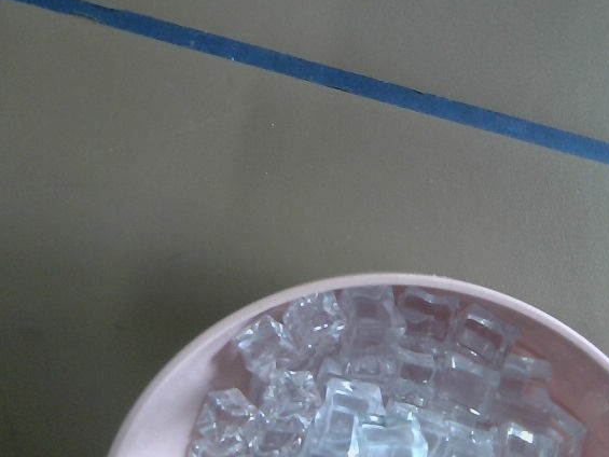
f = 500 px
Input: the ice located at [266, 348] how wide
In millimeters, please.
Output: 23mm
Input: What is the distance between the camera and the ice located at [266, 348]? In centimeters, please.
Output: 20.4cm
